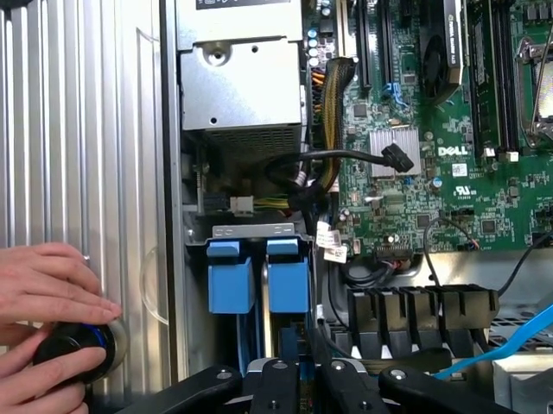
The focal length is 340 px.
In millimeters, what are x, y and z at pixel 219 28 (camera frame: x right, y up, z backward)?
(-30, 97, -178)

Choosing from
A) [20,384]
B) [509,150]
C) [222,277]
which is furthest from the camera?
[509,150]

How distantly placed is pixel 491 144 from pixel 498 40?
10.2cm

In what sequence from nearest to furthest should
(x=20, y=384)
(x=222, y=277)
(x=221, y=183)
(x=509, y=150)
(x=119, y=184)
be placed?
(x=222, y=277), (x=221, y=183), (x=20, y=384), (x=509, y=150), (x=119, y=184)

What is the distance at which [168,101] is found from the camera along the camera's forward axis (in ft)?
0.58

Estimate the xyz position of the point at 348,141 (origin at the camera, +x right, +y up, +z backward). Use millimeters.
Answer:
(69, 66, -322)

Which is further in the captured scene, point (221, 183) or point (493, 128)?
point (493, 128)

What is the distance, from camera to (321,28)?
1.054 feet

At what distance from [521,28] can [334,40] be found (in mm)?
173

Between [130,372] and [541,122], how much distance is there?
46.6 centimetres

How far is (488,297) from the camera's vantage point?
23.5cm

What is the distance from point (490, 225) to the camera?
1.018 ft

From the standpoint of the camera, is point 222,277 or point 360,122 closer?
point 222,277

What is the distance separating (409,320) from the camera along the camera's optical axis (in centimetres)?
24.1

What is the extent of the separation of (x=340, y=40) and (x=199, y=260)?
242 millimetres

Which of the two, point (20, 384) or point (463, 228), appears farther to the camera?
point (463, 228)

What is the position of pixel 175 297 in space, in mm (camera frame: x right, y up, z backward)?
(-51, -44, -172)

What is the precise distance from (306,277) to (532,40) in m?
0.32

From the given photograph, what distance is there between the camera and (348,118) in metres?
0.32

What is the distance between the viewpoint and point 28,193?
0.36 m

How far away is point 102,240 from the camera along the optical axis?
1.170 ft

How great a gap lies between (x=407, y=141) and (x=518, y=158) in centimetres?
9.4

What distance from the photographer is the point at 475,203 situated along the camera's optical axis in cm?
31.2
